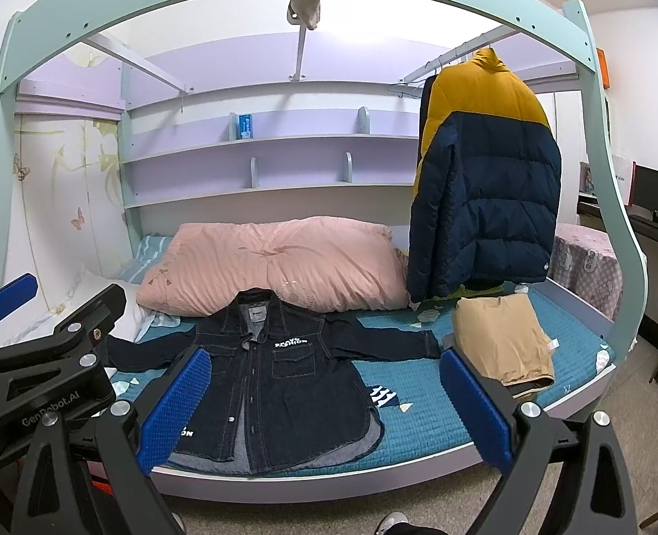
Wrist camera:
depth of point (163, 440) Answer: About 7.5 cm.
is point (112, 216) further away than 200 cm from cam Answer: No.
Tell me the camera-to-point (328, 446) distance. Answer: About 50.2 cm.
